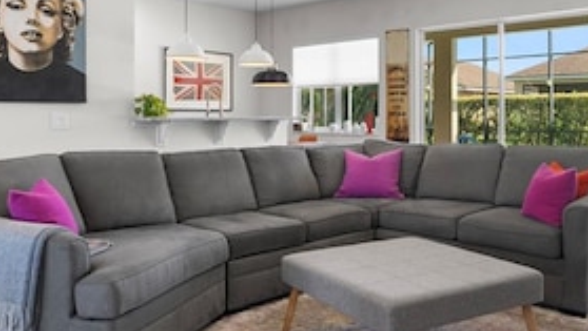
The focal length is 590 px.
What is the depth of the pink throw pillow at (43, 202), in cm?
278.3
